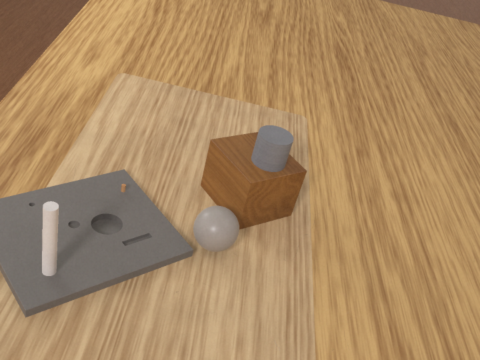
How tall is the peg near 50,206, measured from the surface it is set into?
6.4 cm

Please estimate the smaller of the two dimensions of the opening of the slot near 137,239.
0.6 cm

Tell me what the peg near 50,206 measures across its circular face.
1.0 cm

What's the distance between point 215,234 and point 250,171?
7.1 cm

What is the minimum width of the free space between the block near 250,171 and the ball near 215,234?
1.5 cm

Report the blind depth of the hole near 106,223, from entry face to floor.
0.6 cm

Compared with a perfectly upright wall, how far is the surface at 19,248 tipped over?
90°

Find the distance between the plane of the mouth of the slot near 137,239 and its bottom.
0.3 cm

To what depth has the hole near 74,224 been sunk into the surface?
0.3 cm

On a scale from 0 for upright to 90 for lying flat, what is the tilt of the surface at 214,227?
41°

